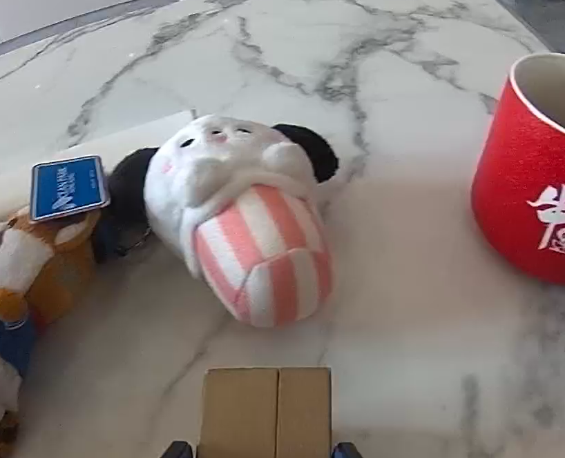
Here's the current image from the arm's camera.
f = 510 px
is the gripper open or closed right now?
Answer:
it's open, with its two dark fingertips apart.
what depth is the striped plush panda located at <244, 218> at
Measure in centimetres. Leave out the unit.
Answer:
21.0
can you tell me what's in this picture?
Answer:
a white plush toy with black ears and a pink-and-white striped part lies on a marble-look surface, with a red cup on the right, an orange-brown plush and a blue tag on the left, and a brown box at the bottom.
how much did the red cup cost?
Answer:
i can't tell its price from the photo.
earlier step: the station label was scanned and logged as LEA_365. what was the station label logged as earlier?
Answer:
it was logged as LEA_365.
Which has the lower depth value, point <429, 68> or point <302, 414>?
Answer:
point <302, 414>
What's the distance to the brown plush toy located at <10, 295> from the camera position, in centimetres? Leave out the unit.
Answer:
20.2
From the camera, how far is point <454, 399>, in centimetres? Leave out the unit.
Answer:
21.3
